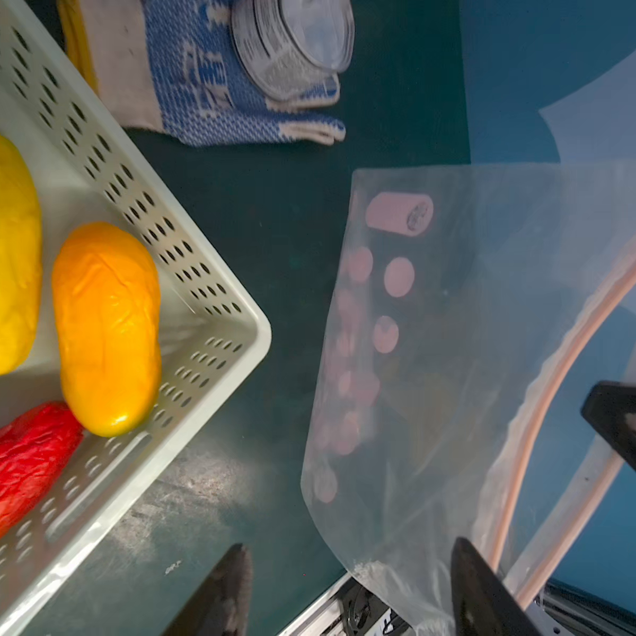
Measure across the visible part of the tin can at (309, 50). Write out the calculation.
Physical size ≈ 8.5 cm
Edges: (237, 50), (352, 50)
Size in pixels = 352 - 237 = 115 px
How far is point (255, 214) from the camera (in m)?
0.302
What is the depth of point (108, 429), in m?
0.202
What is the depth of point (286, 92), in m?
0.278
